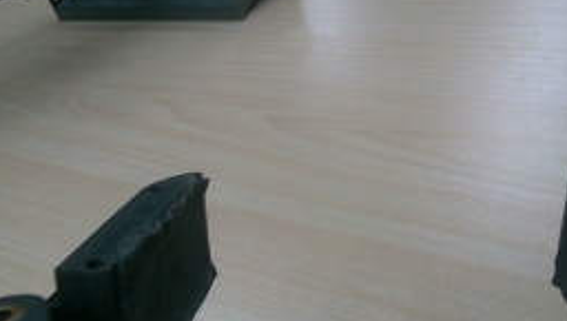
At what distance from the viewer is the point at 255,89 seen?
293 mm

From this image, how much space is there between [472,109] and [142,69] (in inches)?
9.10

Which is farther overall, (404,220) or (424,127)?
(424,127)

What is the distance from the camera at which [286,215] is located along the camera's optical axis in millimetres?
201

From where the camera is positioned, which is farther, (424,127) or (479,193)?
(424,127)

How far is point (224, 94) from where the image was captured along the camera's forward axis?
298 mm

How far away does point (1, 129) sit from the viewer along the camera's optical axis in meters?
0.321

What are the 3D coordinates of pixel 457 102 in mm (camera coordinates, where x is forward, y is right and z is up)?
(239, 90, 30)

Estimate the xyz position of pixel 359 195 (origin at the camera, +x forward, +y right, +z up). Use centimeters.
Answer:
(20.1, 3.3, -1.5)

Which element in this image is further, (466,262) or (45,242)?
(45,242)

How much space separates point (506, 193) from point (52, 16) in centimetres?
48.3

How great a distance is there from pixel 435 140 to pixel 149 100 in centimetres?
18.1

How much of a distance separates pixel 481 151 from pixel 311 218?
3.23 inches

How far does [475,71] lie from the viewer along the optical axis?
0.849 ft

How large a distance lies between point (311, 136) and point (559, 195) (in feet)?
0.385

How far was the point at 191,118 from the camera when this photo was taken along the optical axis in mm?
281

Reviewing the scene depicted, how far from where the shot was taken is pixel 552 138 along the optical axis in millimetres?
203

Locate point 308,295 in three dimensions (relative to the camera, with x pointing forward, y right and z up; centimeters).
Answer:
(16.7, 0.9, -4.7)

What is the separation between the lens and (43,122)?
1.038 feet

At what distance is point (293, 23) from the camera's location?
368mm

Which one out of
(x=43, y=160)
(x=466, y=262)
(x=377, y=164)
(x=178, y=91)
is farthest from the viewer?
(x=178, y=91)

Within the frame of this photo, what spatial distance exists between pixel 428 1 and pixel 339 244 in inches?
9.57

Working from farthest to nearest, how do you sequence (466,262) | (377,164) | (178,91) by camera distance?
(178,91) → (377,164) → (466,262)
